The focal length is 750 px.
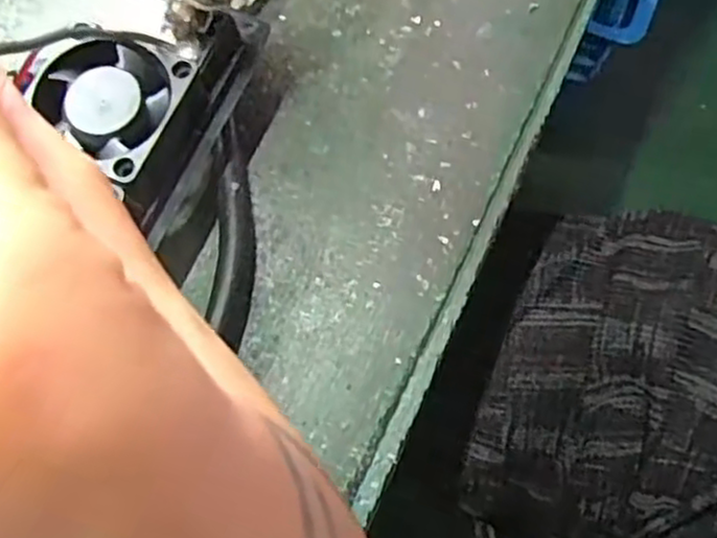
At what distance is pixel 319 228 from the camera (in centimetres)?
24.2

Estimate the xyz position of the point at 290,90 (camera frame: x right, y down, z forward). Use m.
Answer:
(-0.023, -0.061, 0.257)

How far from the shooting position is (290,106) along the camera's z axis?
0.839 ft

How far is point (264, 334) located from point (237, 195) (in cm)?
4.4

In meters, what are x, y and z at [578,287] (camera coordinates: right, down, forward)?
(0.108, 0.009, 0.370)

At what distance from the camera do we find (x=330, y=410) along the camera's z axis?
0.734 ft

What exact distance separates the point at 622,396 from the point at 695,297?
5.7 centimetres

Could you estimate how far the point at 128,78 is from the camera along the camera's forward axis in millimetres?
208

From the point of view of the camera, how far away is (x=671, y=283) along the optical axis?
0.35m

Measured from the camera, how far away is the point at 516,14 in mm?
268

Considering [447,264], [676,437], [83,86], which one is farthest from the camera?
[676,437]

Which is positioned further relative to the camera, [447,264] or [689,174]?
[689,174]

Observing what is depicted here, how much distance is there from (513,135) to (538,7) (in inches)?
2.06

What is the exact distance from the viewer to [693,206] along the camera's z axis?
113.5 centimetres

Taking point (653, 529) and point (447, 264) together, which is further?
point (653, 529)

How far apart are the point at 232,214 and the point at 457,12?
112 millimetres

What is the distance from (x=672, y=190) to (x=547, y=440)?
0.87m

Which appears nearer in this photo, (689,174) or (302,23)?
(302,23)

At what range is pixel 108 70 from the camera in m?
0.21

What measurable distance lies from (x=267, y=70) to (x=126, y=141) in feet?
0.24

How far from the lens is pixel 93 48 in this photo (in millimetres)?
210

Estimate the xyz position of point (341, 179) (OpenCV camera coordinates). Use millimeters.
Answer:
(-6, -30, 247)

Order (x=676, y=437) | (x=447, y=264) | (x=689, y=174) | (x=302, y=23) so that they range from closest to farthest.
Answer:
1. (x=447, y=264)
2. (x=302, y=23)
3. (x=676, y=437)
4. (x=689, y=174)
